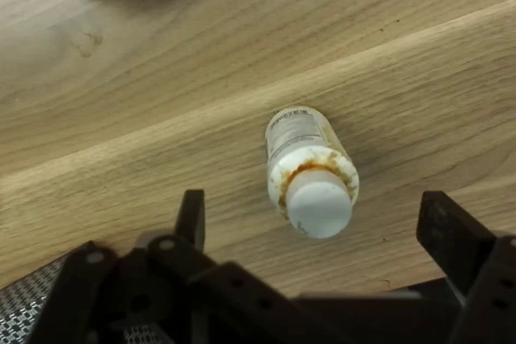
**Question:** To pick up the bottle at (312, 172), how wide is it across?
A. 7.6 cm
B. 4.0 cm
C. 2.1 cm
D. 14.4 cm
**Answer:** B

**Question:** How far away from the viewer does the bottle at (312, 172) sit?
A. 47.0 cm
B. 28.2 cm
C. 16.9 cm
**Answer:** C

